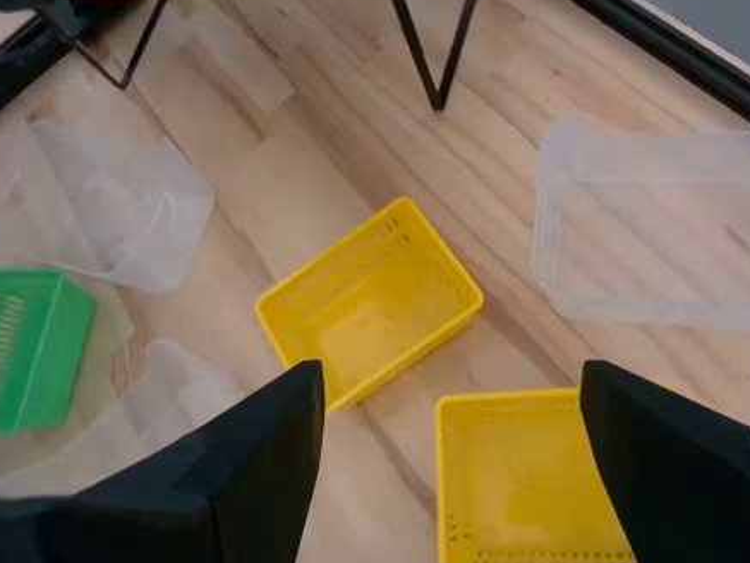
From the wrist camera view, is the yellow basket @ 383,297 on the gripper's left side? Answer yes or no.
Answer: yes
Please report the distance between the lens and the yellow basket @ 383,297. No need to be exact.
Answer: 48cm
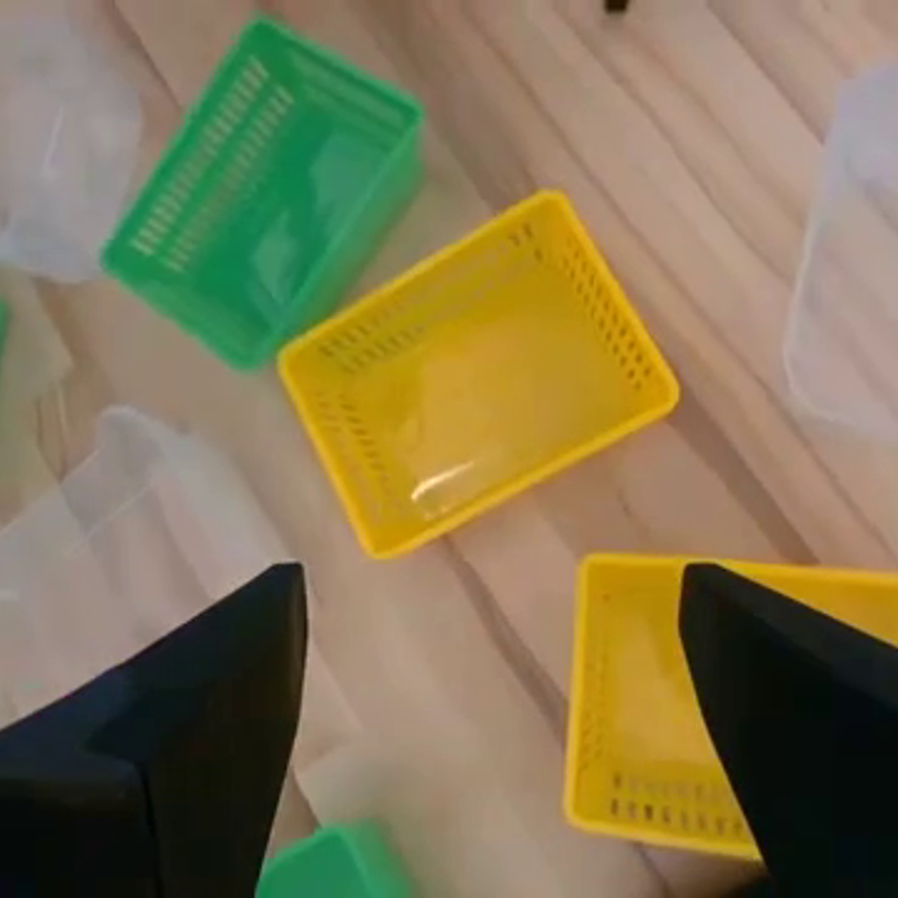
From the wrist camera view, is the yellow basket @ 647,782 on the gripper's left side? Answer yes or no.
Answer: no
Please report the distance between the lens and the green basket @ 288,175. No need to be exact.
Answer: 46cm
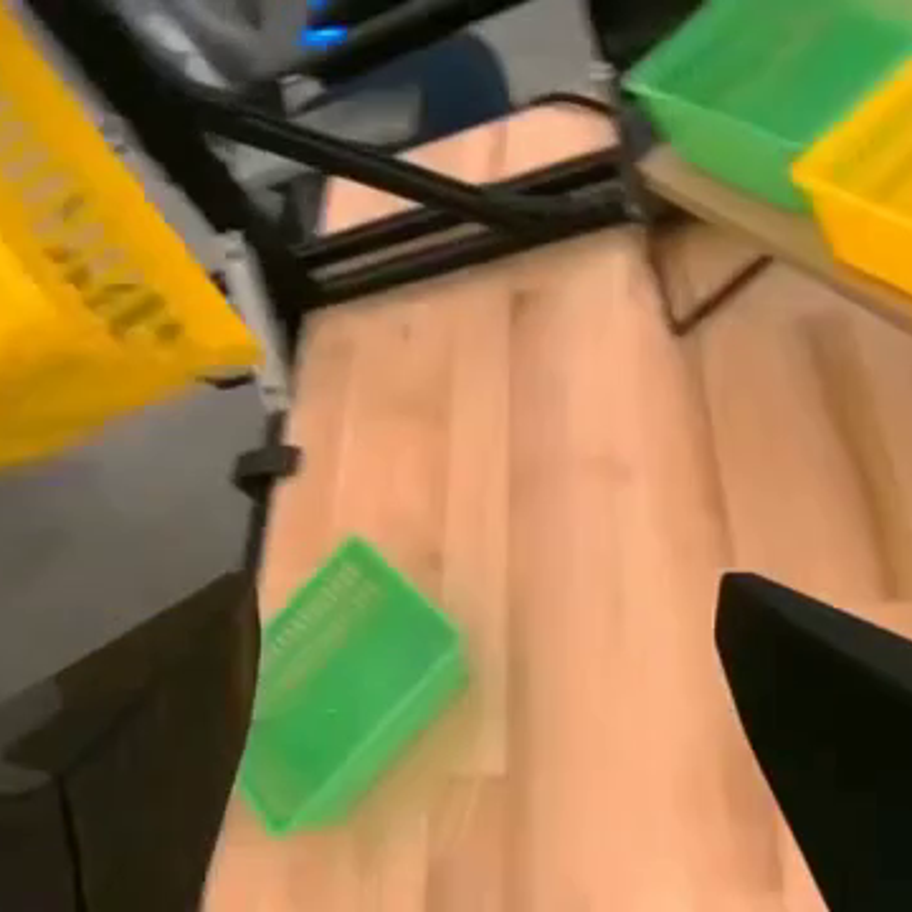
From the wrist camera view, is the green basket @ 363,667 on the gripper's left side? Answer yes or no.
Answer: yes
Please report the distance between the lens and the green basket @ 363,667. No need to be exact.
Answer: 54cm
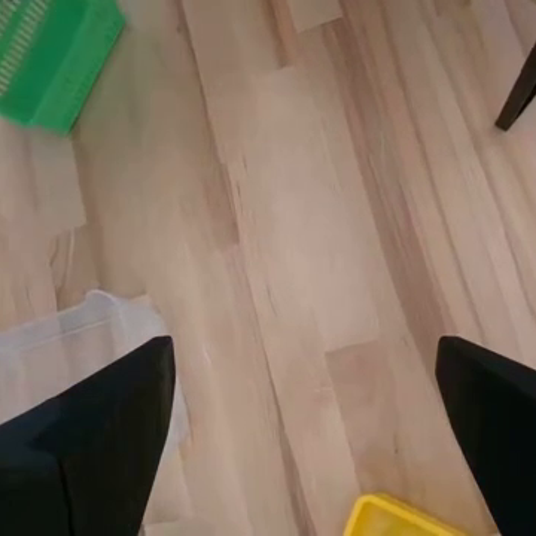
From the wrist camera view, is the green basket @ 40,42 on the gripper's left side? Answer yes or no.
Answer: yes
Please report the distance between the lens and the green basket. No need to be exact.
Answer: 42cm
